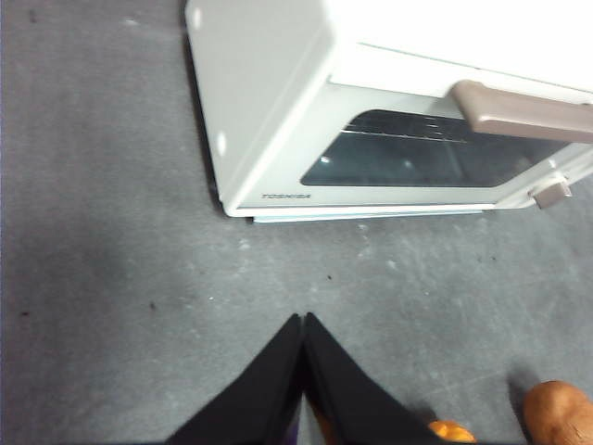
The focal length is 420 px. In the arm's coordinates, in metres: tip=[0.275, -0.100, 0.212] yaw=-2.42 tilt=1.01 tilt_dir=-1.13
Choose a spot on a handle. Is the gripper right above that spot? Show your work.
Handle: pixel (497, 111)
Where the gripper would land: (185, 424)
Gap right in the picture ≈ 0.104 m
Gap up in the picture ≈ 0.124 m
Picture right, in the arm's axes = (cos(yaw), sin(yaw)) = (cos(-2.42), sin(-2.42)) = (-0.751, -0.661)
Picture up, in the arm's axes = (-sin(yaw), cos(yaw)) = (0.661, -0.751)
Move = gap right * picture right + gap up * picture up = 0.104 * (-0.751, -0.661) + 0.124 * (0.661, -0.751) = (0.004, -0.162) m
Target = tip + move = (0.275, -0.100) + (0.004, -0.162) = (0.279, -0.262) m
Distance to move = sqrt(0.004^2 + (-0.162)^2) = 0.162 m
Lined up (within 0.02 m)? 0.162 >= 0.02, so no
